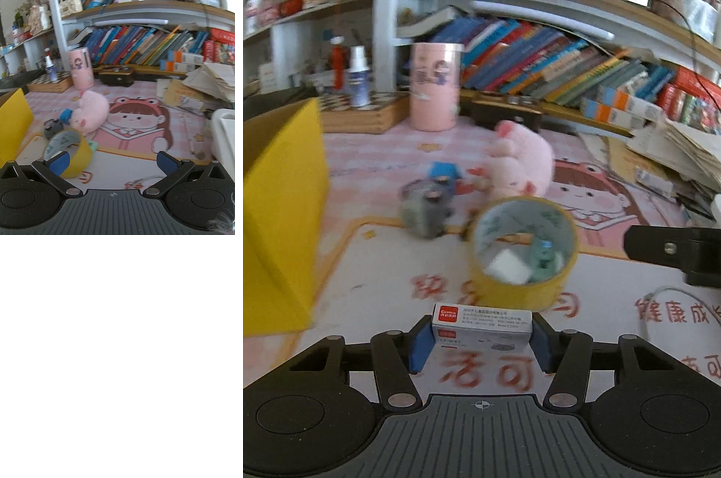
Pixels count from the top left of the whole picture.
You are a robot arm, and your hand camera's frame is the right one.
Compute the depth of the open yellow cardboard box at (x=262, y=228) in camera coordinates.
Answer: 11.4cm.
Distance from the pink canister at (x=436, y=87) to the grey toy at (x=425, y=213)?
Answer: 28.1cm.
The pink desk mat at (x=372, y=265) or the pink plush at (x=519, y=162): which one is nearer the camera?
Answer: The pink desk mat.
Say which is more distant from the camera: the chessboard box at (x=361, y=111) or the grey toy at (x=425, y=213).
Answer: The chessboard box.
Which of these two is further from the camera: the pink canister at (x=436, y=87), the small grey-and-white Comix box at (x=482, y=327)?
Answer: The pink canister.
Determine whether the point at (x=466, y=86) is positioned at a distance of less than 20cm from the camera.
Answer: No.
